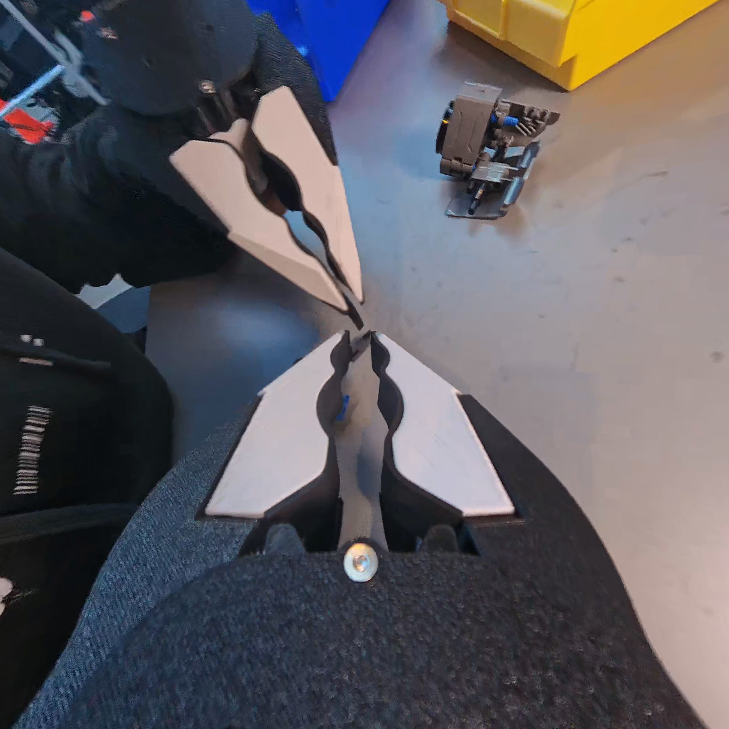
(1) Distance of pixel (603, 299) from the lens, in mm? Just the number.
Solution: 167
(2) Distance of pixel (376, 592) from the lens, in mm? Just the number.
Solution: 48
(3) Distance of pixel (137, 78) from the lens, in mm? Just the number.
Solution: 129
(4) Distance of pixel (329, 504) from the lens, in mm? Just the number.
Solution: 75
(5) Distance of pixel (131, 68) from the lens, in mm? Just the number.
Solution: 129
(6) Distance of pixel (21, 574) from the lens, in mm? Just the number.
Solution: 147
